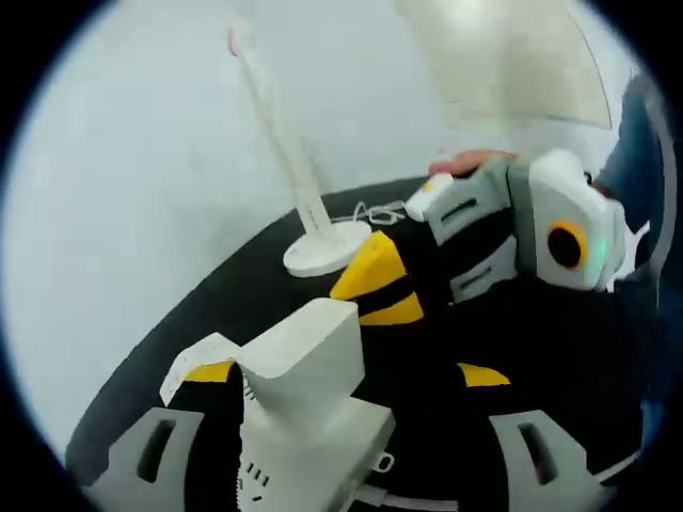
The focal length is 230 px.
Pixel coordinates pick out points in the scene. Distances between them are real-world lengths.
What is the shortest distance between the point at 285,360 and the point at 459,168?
5.25 inches

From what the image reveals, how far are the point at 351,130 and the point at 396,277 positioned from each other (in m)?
0.617

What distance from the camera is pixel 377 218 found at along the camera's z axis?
1.340 ft

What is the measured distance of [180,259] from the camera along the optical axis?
40.8cm

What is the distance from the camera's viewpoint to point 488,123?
42.3 centimetres

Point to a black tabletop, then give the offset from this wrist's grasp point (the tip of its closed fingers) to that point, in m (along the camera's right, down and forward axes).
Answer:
[212, 309], offset (-0.213, 0.025, 0.186)

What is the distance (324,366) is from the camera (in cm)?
9.5

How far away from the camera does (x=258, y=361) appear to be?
0.266 ft

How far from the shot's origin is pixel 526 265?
0.383ft

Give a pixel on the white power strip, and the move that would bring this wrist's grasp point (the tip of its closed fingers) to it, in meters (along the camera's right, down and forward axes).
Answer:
[320,453], offset (-0.010, 0.042, -0.045)

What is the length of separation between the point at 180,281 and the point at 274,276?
0.272 metres

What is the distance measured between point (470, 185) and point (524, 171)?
1.38 inches

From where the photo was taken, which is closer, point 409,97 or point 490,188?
point 490,188

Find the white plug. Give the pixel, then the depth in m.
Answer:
(307, 357), 0.085 m

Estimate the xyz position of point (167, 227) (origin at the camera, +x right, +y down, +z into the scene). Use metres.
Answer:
(-0.398, -0.079, 0.375)

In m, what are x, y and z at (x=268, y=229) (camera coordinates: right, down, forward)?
(-0.223, -0.095, 0.608)

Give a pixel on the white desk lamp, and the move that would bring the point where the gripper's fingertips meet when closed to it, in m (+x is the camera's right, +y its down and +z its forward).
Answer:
(320, 248), offset (-0.037, -0.073, 0.214)

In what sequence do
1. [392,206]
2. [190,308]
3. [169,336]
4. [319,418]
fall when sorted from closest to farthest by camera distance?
[319,418], [169,336], [190,308], [392,206]

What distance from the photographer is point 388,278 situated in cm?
12.5

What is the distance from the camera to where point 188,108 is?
36.8 cm

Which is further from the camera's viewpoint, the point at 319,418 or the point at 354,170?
the point at 354,170
